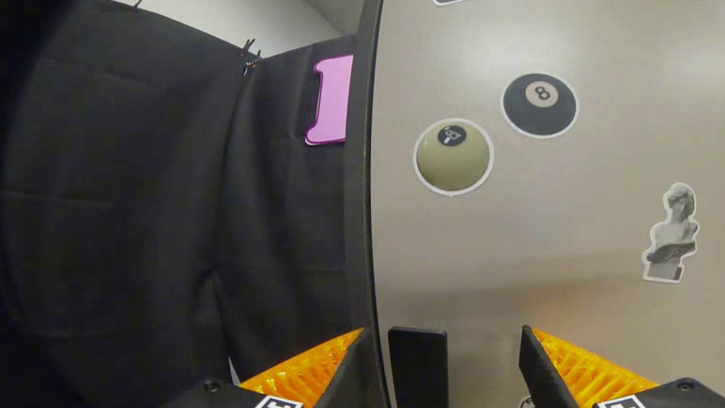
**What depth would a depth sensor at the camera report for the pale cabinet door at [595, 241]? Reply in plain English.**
About 123 millimeters.

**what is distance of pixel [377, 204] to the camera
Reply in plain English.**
The camera is 182 millimeters from pixel [377, 204].

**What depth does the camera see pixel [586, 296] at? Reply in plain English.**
122 millimeters or so.

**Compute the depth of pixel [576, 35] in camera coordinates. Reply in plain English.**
The depth is 133 millimeters.

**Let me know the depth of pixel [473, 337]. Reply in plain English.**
Looks like 149 millimeters.

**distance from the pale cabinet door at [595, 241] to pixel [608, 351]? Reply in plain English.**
80 millimeters or so.

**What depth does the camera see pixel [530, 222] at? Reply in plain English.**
It's 142 millimeters away.

